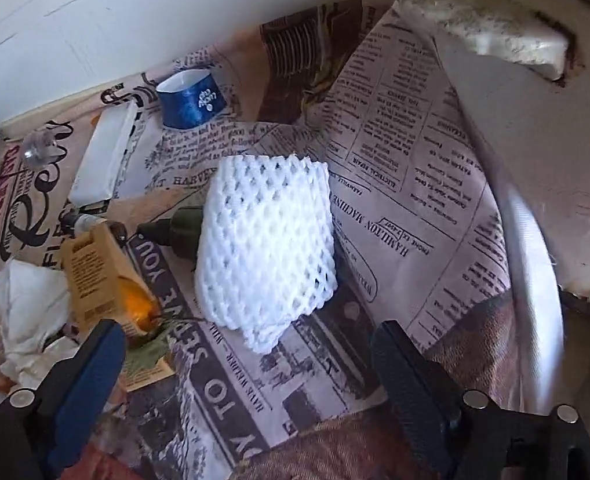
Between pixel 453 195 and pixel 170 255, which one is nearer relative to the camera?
pixel 453 195

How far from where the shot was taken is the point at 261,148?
314mm

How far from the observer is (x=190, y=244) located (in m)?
0.24

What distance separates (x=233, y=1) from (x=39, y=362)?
37.9cm

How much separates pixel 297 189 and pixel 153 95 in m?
0.29

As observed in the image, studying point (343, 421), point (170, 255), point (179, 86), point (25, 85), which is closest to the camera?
point (343, 421)

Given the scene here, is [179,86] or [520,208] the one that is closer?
[520,208]

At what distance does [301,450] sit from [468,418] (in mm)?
147

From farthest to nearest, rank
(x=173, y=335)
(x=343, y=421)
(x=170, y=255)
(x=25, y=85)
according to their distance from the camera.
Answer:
(x=25, y=85)
(x=170, y=255)
(x=173, y=335)
(x=343, y=421)

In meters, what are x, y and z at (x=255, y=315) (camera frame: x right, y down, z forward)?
(-0.022, 0.043, 0.202)

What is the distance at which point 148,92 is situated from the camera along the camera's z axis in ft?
1.24

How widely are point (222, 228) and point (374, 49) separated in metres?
0.15

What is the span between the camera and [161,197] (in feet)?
1.01

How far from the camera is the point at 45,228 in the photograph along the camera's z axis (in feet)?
1.05

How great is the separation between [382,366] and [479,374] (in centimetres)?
7.3

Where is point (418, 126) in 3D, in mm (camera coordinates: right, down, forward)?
(69, -61, 183)

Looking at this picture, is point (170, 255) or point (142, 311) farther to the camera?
point (170, 255)

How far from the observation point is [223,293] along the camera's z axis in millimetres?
202

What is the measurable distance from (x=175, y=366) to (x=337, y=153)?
0.585 feet

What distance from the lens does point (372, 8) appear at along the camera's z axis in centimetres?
29.7

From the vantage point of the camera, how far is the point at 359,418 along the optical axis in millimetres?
190

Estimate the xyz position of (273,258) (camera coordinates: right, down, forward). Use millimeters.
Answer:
(-12, 10, 199)

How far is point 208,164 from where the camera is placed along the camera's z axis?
31.5 cm
